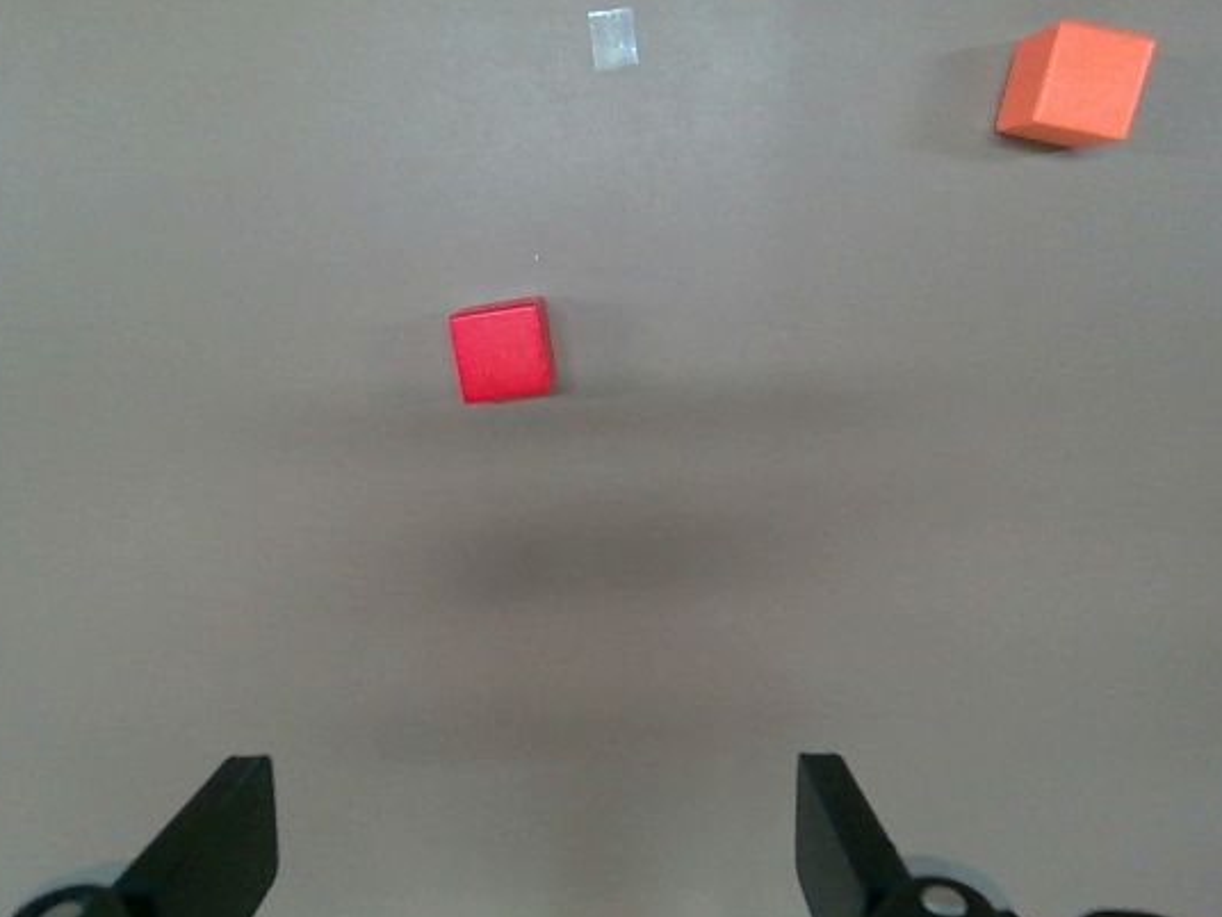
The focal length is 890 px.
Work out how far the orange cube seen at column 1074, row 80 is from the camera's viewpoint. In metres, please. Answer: 0.442 metres or so.
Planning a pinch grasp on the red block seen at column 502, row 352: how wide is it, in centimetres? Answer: Close to 5.4 centimetres.
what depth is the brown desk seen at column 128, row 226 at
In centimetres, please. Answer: Somewhere near 51.3 centimetres.
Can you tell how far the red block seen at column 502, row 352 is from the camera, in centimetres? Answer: Its depth is about 47.7 centimetres.
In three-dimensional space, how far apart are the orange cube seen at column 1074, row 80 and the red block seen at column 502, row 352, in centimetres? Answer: Looks like 32.3 centimetres.
